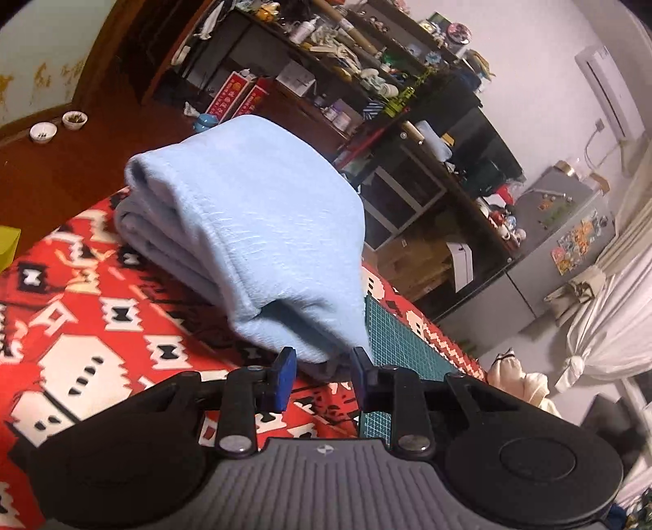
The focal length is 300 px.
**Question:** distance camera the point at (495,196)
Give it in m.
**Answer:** The distance from the camera to the point at (495,196) is 1.51 metres.

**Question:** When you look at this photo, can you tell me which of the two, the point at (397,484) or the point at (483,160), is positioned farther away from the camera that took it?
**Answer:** Of the point at (397,484) and the point at (483,160), the one with the larger depth is the point at (483,160).

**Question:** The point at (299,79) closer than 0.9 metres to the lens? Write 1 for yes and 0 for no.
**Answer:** 0

